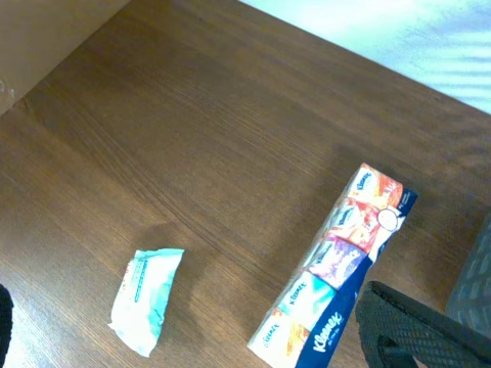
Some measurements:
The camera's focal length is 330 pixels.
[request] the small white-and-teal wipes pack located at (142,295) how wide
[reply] 59 mm
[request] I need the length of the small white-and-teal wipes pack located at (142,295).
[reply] 111 mm
